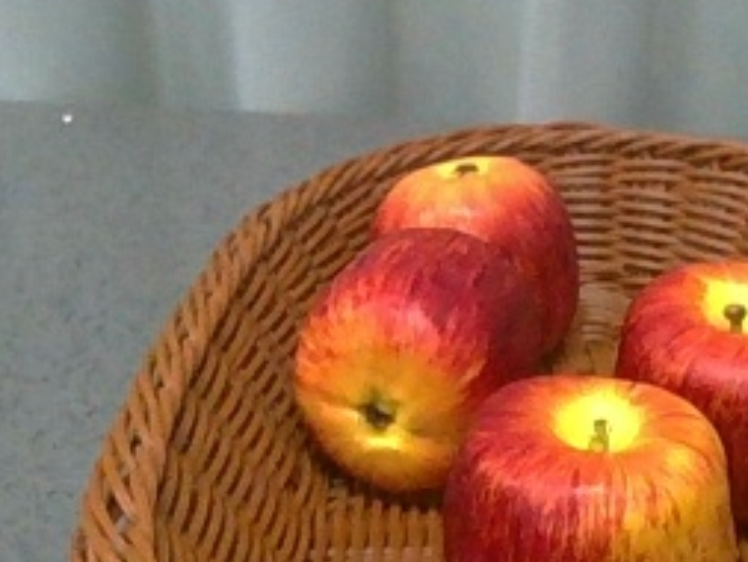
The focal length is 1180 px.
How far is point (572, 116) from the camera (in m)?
0.672
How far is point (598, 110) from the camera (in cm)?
67.9
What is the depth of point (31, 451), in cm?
37.5
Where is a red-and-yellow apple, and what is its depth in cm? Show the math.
Pixel: (427, 320)
Opposite edges: (330, 453), (491, 245)
Span in the image = √((491 − 330)² + (453 − 245)²) = 263 px
Actual span ≈ 7.4 cm
Depth = focal length × actual span ÷ span in the image = 1180 × 7.4 ÷ 263 = 33.2 cm
